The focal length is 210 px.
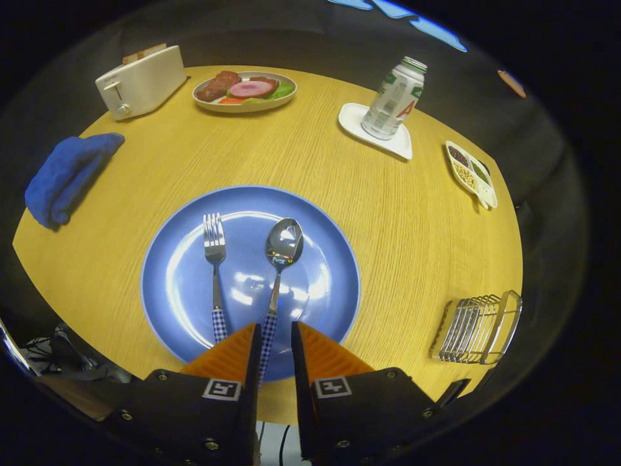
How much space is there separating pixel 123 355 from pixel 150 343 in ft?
0.164

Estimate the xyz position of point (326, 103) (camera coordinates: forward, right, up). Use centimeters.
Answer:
(35.2, 4.5, 29.7)

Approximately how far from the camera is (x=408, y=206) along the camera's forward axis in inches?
11.01

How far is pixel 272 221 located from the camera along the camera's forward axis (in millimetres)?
213

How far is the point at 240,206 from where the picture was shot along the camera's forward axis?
8.09 inches

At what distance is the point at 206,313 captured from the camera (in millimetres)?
162

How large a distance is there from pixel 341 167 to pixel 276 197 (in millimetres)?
118

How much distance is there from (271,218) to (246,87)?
312mm

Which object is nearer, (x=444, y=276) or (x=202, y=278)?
(x=202, y=278)

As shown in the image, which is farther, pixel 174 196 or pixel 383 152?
pixel 383 152

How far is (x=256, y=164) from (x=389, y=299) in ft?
0.808

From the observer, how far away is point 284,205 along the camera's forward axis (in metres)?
0.216

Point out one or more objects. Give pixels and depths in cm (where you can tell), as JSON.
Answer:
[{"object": "yellow wooden table", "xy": [376, 213], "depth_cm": 25.9}, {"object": "white toaster", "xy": [140, 81]}, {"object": "small divided dish", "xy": [471, 173]}, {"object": "crumpled blue cloth", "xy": [68, 175]}, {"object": "wire cutlery holder", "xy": [476, 327]}, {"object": "round blue plate", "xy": [169, 285], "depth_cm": 15.7}]

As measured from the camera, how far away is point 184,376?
5.6cm

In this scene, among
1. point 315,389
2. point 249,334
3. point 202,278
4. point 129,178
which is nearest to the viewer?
point 315,389

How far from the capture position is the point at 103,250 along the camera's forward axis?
16.0cm

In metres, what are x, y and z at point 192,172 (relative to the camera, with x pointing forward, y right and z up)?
(0.227, -0.145, 0.090)

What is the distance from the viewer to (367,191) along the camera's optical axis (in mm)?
271
